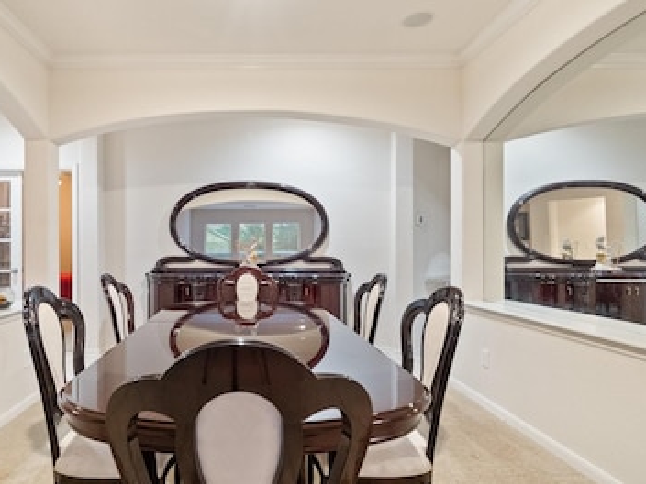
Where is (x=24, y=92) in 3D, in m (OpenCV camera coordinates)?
(-2.04, -1.02, 2.97)

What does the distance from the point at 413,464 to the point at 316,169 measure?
13.2 feet

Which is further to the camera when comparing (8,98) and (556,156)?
(556,156)

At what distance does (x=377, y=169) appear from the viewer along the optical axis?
545 cm

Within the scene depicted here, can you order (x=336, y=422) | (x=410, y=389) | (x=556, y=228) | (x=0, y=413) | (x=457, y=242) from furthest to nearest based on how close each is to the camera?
1. (x=556, y=228)
2. (x=457, y=242)
3. (x=0, y=413)
4. (x=410, y=389)
5. (x=336, y=422)

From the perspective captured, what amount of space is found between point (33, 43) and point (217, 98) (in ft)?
4.31

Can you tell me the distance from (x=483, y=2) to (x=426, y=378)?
2266mm

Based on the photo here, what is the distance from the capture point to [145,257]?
496 centimetres

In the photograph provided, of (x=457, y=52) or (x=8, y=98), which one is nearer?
(x=8, y=98)

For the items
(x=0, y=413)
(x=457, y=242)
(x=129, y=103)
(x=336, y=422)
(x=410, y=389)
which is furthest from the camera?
(x=457, y=242)

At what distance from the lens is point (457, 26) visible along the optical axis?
334 centimetres

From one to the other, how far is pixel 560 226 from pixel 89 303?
490 cm

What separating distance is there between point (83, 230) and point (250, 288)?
99.8 inches

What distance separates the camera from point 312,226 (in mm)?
5250

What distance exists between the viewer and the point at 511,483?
248 centimetres

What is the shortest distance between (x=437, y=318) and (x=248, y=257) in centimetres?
323

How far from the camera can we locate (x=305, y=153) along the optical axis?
17.4 feet

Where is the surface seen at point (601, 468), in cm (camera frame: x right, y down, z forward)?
(133, 113, 257)

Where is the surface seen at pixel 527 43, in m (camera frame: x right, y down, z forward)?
(1.17, -1.18, 3.12)

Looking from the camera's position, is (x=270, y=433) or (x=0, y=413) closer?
(x=270, y=433)

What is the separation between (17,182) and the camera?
4639 millimetres

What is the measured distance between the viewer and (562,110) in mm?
3925

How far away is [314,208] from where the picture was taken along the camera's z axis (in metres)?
5.25
